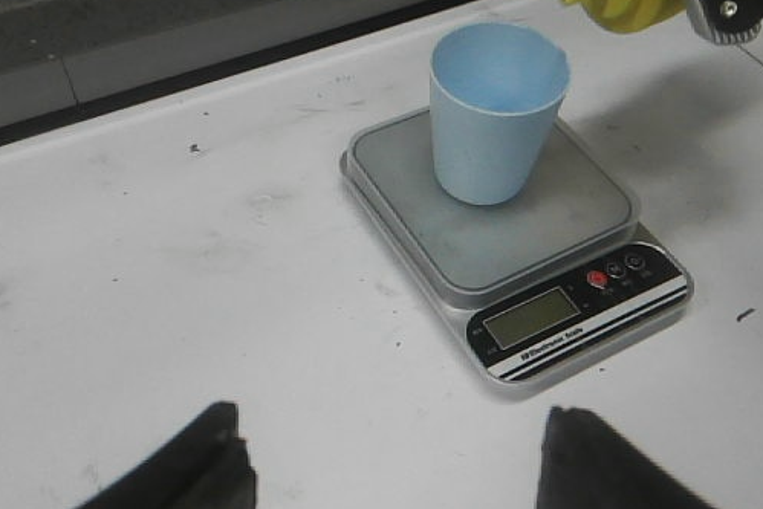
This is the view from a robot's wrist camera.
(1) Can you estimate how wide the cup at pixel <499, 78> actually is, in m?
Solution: 0.067 metres
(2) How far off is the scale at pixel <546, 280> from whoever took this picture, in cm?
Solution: 43.6 centimetres
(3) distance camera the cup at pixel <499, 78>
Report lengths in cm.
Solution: 43.5 centimetres
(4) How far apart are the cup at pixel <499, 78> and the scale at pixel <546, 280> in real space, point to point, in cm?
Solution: 12.0 centimetres
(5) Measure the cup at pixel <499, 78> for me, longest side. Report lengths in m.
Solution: 0.099 metres
